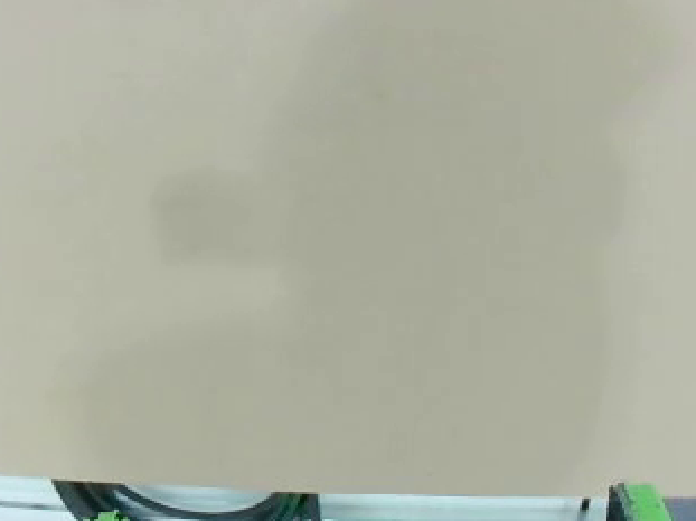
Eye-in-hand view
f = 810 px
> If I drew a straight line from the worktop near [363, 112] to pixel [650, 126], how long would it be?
Roughly 97mm.
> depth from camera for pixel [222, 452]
Roughly 323mm.
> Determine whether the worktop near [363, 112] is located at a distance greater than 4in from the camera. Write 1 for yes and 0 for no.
1
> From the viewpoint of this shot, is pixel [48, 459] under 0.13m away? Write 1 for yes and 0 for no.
0
